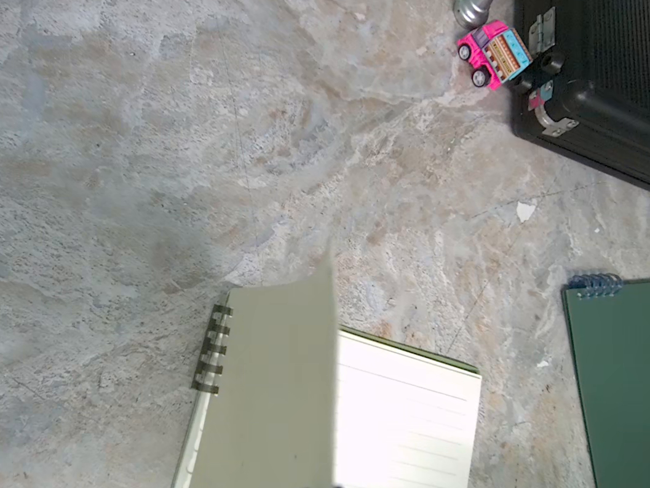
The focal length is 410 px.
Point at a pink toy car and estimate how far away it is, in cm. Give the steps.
Pixel: (494, 52)
Endpoints: (477, 28), (507, 81)
Apparent size = √((507 − 477)² + (81 − 28)²) = 61 px
Real size ≈ 4.5 cm
Depth = focal length × real size ÷ apparent size = 410 × 4.5 ÷ 61 = 30.2 cm
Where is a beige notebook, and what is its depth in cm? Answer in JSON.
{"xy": [366, 416], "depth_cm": 25.8}
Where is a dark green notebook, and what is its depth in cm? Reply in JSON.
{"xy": [641, 326], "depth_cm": 35.2}
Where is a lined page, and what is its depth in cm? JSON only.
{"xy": [408, 400], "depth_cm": 26.9}
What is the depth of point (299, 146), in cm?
27.4
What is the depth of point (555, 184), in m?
0.35
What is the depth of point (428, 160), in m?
0.31
